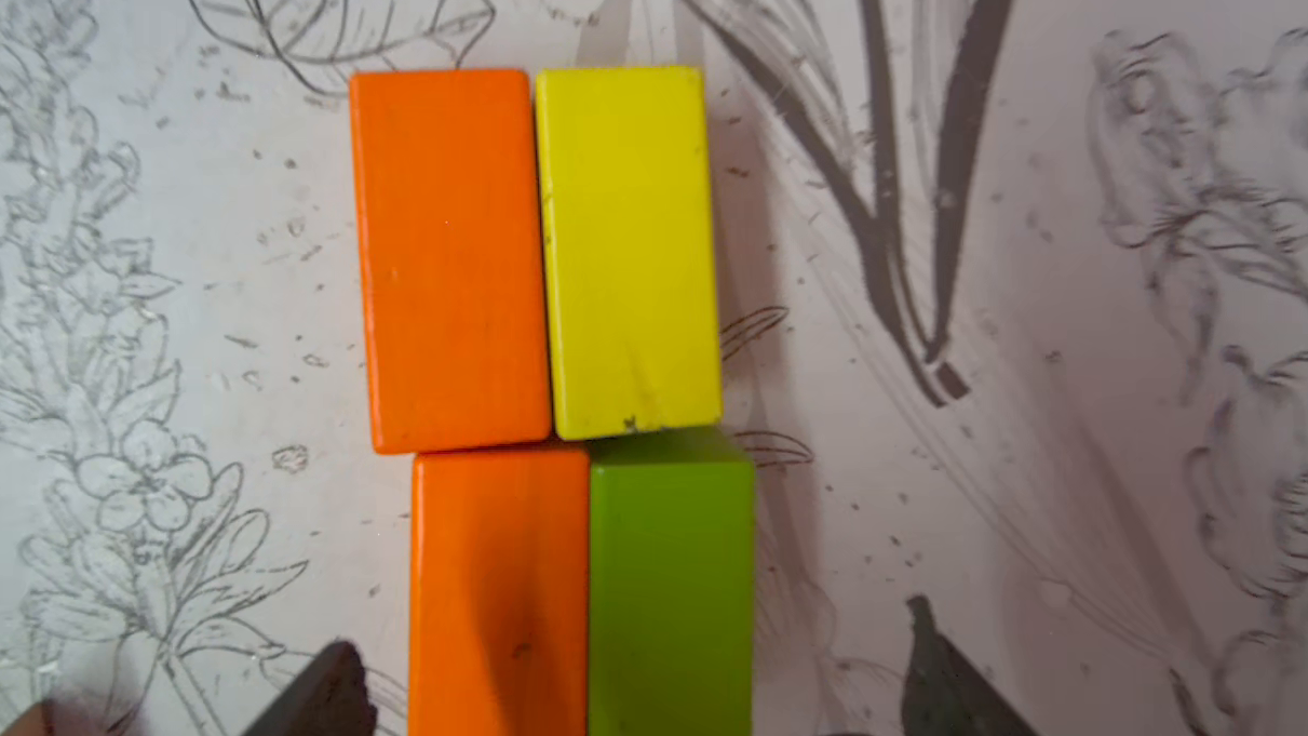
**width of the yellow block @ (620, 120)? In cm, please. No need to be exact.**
approx. 3 cm

